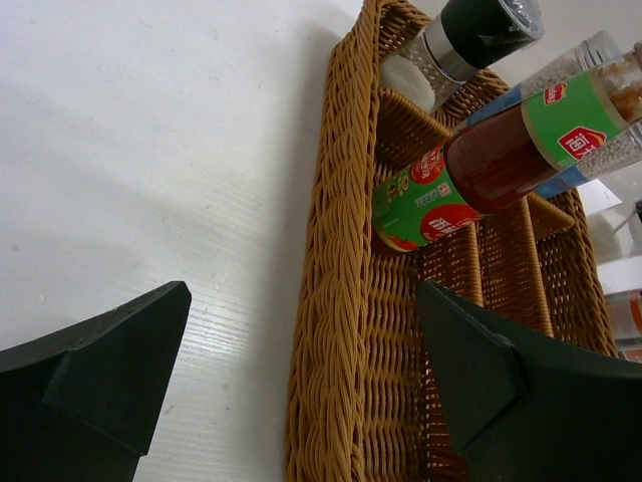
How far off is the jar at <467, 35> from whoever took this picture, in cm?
I'd estimate 25.0 centimetres.
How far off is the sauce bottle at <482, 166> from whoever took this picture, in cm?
I'd estimate 20.8 centimetres.
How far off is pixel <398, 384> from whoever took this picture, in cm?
I'd estimate 25.7 centimetres.
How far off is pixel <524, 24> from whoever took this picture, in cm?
I'd estimate 23.6 centimetres.
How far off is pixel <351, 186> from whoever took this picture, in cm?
I'd estimate 21.8 centimetres.
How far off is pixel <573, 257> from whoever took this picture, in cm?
I'd estimate 37.7 centimetres.
